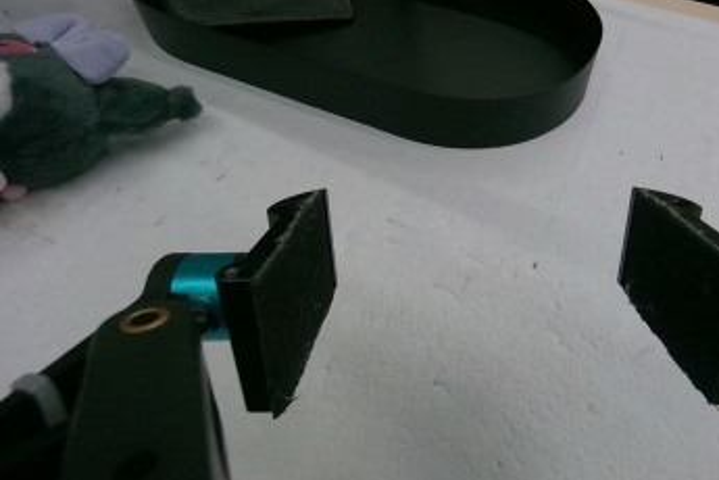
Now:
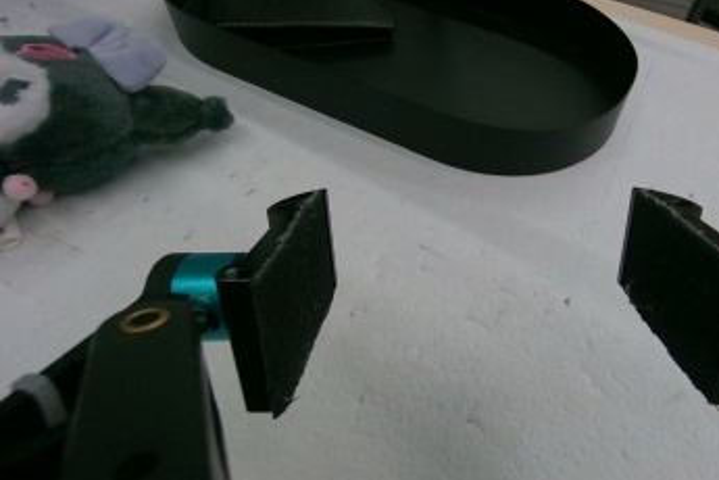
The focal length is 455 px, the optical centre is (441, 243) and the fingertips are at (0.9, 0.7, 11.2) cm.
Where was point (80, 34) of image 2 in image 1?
[42, 30]
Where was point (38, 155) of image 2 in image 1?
[4, 148]
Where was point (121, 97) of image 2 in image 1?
[85, 88]
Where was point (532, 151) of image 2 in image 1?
[501, 123]
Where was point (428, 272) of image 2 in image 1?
[395, 244]
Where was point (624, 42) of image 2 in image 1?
[589, 11]
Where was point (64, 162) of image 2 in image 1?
[31, 153]
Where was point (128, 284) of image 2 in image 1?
[100, 271]
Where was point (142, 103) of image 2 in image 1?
[107, 94]
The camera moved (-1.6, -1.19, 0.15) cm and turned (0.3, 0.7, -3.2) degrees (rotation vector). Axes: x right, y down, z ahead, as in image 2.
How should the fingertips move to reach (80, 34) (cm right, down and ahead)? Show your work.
Match in image 1: (42, 30)
Lens distortion: small
Corrected for the turn = (42, 30) rotated by (-0.3, -0.7, 3.2) degrees = (46, 8)
Disparity in x = 46 - 80 = -34 px
Pixels from centre = 46 - 441 = -395 px
Depth = (focal length * move right - pixels from centre * move ahead) / disparity = (455 * (-1.6) - (-395) * 0.15) / (-34) = (-728 - (-59.25)) / (-34) = -668.75 / (-34) = 19.7 cm
Right of the camera: about -15.8 cm
Down from the camera: about -9.2 cm
Offset = (right, down, depth) - fingertips = (-15.8, -9.2, 19.7) - (0.9, 0.7, 11.2) = (-16.7, -9.9, 8.5) cm
Between the fingers? no
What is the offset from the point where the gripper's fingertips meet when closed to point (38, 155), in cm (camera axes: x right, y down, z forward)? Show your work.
Match in image 1: (4, 148)
Lens distortion: small
Corrected for the turn = (4, 148) rotated by (-0.3, -0.7, 3.2) degrees = (0, 125)
Disparity in x = 0 - 38 = -38 px
Pixels from centre = 0 - 441 = -441 px
Depth = (focal length * move right - pixels from centre * move ahead) / disparity = (455 * (-1.6) - (-441) * 0.15) / (-38) = (-728 - (-66.15)) / (-38) = -661.85 / (-38) = 17.4 cm
Right of the camera: about -15.6 cm
Down from the camera: about -3.4 cm
Offset = (right, down, depth) - fingertips = (-15.6, -3.4, 17.4) - (0.9, 0.7, 11.2) = (-16.5, -4.1, 6.2) cm
Between the fingers? no
